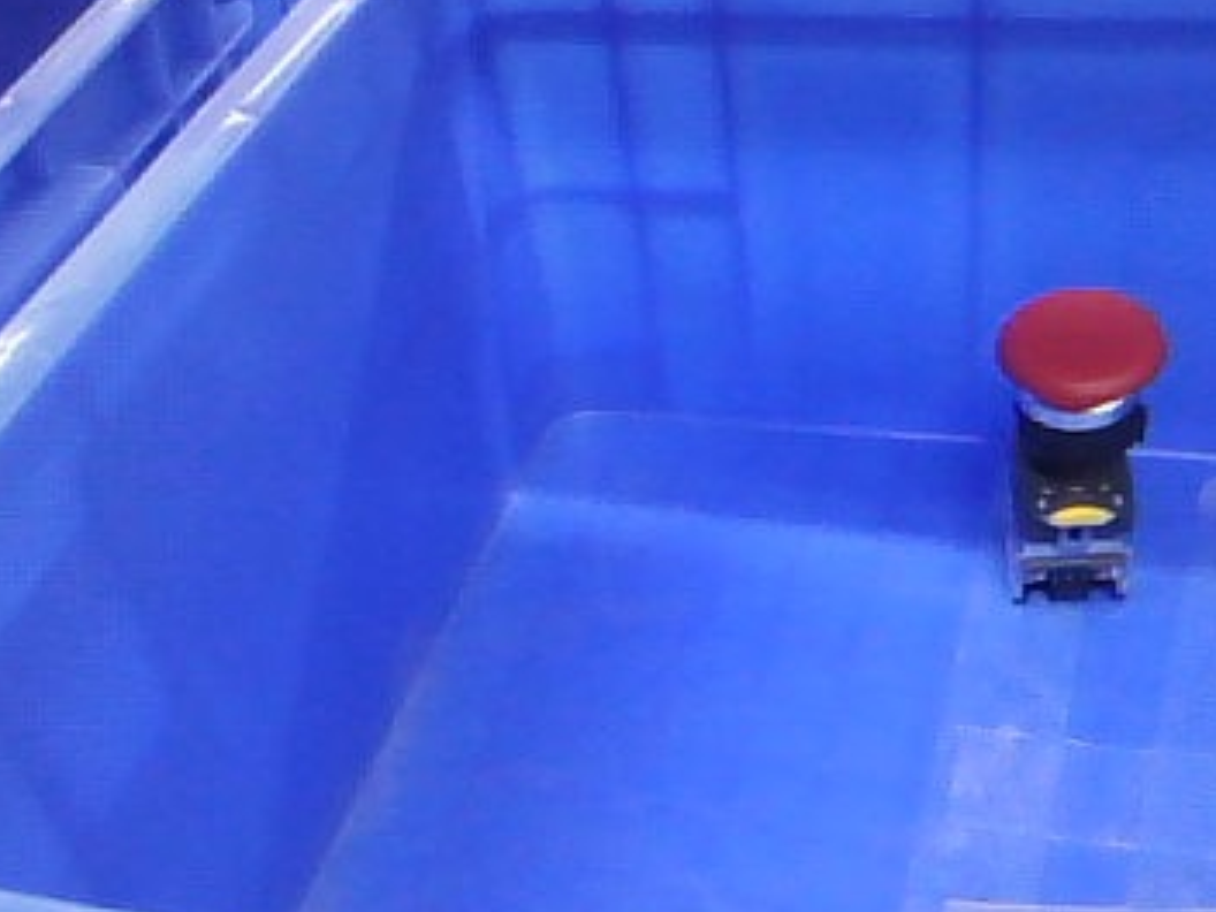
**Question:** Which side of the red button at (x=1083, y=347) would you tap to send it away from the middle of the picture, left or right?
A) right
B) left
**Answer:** B

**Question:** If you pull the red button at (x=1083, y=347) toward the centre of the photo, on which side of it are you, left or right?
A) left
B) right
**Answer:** A

